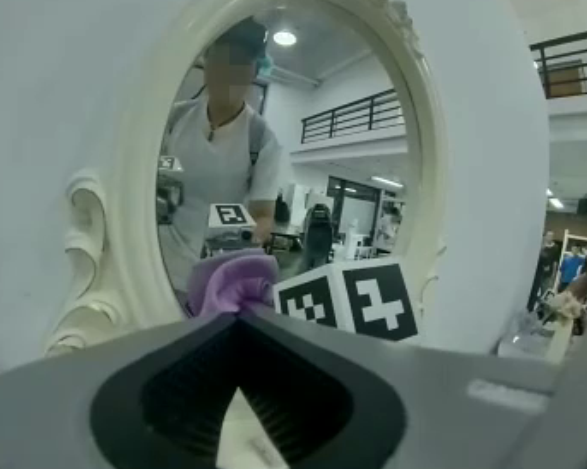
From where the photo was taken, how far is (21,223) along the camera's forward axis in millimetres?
175

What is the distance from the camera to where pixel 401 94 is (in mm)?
451

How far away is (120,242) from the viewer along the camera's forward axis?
22.5 cm

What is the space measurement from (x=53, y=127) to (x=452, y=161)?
0.659 metres

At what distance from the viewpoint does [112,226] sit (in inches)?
8.57

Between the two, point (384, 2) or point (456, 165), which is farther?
point (456, 165)

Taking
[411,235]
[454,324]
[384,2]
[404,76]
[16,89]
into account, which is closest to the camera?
[16,89]

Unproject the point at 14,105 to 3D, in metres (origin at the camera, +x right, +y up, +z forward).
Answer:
(-0.271, 0.121, 0.142)

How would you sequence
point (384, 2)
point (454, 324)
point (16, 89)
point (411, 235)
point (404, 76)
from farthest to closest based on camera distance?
point (454, 324) > point (411, 235) > point (404, 76) > point (384, 2) > point (16, 89)

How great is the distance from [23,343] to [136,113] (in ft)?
0.987

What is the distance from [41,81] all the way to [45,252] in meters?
0.183

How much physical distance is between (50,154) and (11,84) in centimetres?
9.1

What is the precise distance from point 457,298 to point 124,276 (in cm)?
70.5

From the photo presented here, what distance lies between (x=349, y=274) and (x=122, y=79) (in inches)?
10.89

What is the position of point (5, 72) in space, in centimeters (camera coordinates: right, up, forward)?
(-28.1, 15.6, 12.6)

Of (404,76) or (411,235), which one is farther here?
(411,235)

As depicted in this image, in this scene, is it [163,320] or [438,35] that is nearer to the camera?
[163,320]

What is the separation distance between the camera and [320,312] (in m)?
0.174

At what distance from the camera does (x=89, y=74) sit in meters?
0.176

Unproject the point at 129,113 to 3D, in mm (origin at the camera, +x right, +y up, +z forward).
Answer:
(-161, 119, 206)

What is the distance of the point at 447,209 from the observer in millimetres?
516

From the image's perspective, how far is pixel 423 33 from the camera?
418 mm

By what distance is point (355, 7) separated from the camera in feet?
1.086
